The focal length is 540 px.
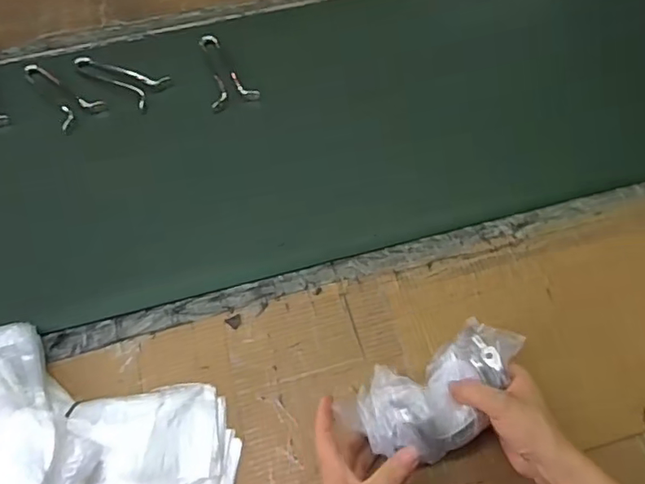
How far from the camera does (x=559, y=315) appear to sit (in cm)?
63.3

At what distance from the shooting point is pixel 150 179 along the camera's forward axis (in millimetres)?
651

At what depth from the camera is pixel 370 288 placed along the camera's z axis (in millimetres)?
659

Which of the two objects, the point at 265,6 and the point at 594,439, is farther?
the point at 265,6

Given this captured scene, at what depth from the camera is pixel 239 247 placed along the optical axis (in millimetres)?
694

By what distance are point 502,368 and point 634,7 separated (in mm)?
1230

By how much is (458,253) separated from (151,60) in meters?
0.568

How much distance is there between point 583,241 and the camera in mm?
688

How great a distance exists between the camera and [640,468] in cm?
55.0

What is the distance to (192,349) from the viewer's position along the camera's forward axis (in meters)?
0.627

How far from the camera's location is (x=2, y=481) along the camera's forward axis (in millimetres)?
456

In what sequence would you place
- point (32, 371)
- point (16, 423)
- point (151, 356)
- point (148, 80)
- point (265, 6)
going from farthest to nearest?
point (265, 6) > point (148, 80) > point (151, 356) > point (32, 371) > point (16, 423)

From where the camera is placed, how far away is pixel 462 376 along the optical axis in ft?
1.757

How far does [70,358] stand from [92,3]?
66.6cm

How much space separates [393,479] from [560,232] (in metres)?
0.408

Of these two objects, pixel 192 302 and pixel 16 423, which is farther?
pixel 192 302

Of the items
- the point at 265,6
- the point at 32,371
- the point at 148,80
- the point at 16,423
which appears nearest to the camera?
the point at 16,423

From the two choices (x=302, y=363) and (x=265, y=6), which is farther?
(x=265, y=6)

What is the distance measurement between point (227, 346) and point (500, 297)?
330 mm

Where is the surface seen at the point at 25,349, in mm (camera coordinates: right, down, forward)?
(-325, 118, 592)

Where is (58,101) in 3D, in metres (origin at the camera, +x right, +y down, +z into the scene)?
(-0.405, -0.215, 0.829)

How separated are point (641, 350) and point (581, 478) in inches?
8.86

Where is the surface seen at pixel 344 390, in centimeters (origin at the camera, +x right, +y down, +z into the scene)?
(2.4, 16.3, 59.4)
